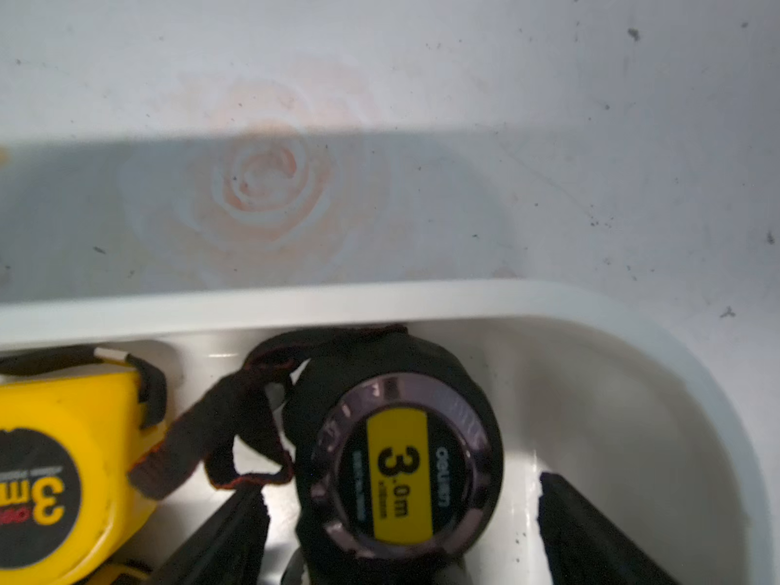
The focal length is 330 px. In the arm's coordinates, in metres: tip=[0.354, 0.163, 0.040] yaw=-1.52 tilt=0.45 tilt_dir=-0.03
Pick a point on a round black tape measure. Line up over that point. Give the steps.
Round black tape measure: at (403, 456)
Spot straight below the gripper: (393, 487)
Offset right in the picture ≈ 0.002 m
Offset up in the picture ≈ 0.015 m
Picture right, in the arm's axes = (cos(yaw), sin(yaw)) = (cos(-1.52), sin(-1.52)) = (0.051, -0.999)
Picture up, in the arm's axes = (-sin(yaw), cos(yaw)) = (0.999, 0.051)
Move = offset right × picture right + offset up × picture up = 0.002 × (0.051, -0.999) + 0.015 × (0.999, 0.051) = (0.015, -0.001) m
New position = tip + move = (0.354, 0.163) + (0.015, -0.001) = (0.369, 0.162) m
Distance to move = √(0.015² + (-0.001)²) = 0.015 m
Lined up already (within 0.02 m)? 0.015 < 0.02, so yes
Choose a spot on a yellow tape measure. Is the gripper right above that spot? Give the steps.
Yellow tape measure: at (22, 456)
Spot straight below the gripper: (393, 487)
Offset right in the picture ≈ -0.100 m
Offset up in the picture ≈ 0.011 m
Picture right, in the arm's axes = (cos(yaw), sin(yaw)) = (cos(-1.52), sin(-1.52)) = (0.051, -0.999)
Picture up, in the arm's axes = (-sin(yaw), cos(yaw)) = (0.999, 0.051)
Move = offset right × picture right + offset up × picture up = -0.100 × (0.051, -0.999) + 0.011 × (0.999, 0.051) = (0.006, 0.100) m
New position = tip + move = (0.354, 0.163) + (0.006, 0.100) = (0.360, 0.263) m
Distance to move = √(0.006² + 0.100²) = 0.100 m
Lined up (within 0.02 m)? 0.100 ≥ 0.02, so no
